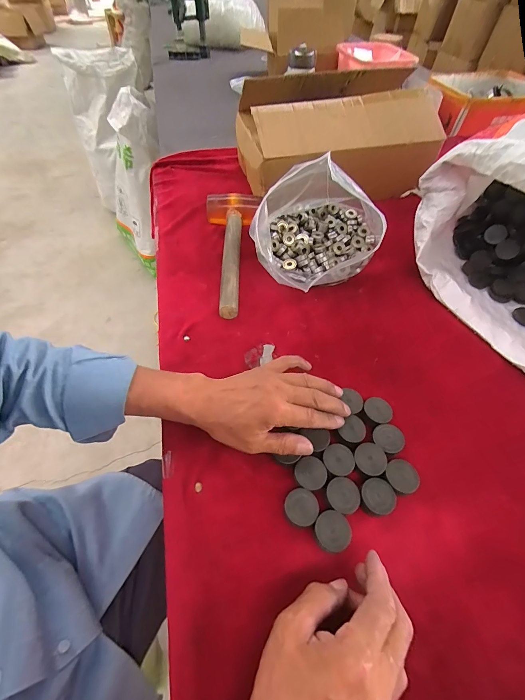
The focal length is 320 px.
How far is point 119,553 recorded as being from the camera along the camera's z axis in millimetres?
436

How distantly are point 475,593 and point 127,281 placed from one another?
1.594 m

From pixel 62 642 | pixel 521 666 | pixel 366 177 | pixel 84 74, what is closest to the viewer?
pixel 521 666

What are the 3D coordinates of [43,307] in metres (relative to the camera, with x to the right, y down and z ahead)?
(-1.020, -0.206, 1.441)

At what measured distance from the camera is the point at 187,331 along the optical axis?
1.509ft

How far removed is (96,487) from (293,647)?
14.10 inches

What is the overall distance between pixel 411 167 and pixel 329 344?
447mm

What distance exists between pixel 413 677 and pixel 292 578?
109 millimetres

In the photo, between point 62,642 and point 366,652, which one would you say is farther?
point 62,642

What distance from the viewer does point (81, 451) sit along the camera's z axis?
3.638ft

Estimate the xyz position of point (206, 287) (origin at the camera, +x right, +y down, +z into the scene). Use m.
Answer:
(-0.093, -0.105, 0.509)

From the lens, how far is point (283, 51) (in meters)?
1.062

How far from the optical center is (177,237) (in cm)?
58.1

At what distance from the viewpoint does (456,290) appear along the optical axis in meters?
0.489

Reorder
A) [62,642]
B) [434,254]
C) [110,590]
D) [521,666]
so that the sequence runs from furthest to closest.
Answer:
1. [434,254]
2. [110,590]
3. [62,642]
4. [521,666]

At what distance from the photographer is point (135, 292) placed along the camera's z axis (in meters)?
1.485

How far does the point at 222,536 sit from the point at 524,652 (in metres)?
0.264

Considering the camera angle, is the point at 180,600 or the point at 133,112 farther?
the point at 133,112

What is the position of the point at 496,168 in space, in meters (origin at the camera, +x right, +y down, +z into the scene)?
(0.307, -0.241, 0.409)

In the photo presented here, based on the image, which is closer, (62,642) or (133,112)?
(62,642)

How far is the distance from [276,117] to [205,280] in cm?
34.7

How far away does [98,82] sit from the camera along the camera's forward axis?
4.909ft

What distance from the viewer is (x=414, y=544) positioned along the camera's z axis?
31.8 centimetres
